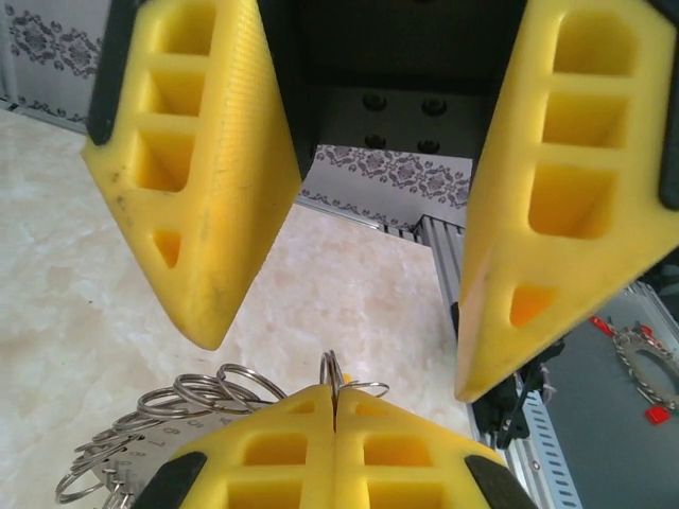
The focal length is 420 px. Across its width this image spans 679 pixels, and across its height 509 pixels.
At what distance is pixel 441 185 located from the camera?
29.42 inches

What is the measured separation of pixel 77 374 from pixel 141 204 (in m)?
0.382

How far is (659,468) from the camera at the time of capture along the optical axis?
1.830 feet

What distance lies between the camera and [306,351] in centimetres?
48.3

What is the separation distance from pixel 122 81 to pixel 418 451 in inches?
3.21

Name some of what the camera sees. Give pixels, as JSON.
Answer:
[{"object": "keyring", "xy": [334, 367]}]

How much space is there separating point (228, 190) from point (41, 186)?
0.557 metres

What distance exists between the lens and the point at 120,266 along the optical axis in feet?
1.543

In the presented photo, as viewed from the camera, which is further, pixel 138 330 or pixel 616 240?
pixel 138 330

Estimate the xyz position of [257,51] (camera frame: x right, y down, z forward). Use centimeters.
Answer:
(-1.4, -3.9, 7.8)

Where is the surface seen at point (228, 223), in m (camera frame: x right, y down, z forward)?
(-0.019, -0.006, 0.076)

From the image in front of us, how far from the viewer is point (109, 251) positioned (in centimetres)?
47.7

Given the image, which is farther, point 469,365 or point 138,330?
point 138,330

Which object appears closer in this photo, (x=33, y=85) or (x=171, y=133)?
(x=171, y=133)

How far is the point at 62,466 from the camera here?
324 mm

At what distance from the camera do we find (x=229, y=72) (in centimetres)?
6.9

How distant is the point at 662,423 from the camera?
62.2 cm
